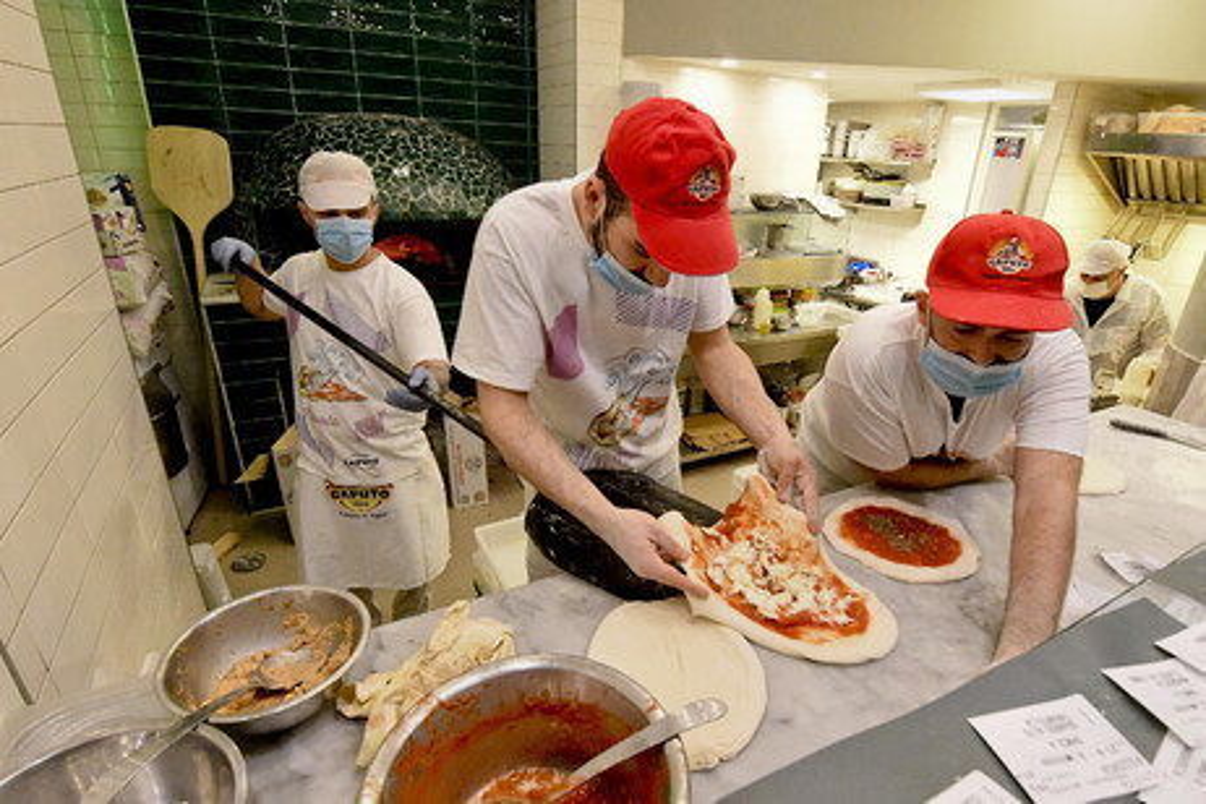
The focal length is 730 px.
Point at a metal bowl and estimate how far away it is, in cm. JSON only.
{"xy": [249, 638], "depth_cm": 93.7}
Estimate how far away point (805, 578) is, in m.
1.11
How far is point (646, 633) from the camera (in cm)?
99.5
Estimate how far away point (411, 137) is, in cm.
235.1
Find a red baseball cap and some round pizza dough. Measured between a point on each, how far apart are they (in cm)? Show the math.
Red baseball cap: pixel (677, 184), depth ≈ 93.9 cm
Round pizza dough: pixel (687, 672), depth ≈ 94.2 cm
Difference in the image plane ≈ 62.6 cm
Depth difference = 94.2 - 93.9 = 0.3 cm
Distance = sqrt(difference in the image plane^2 + depth difference^2) = sqrt(62.6^2 + 0.3^2) = 62.6 cm
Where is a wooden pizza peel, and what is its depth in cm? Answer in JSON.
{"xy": [197, 207], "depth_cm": 229.2}
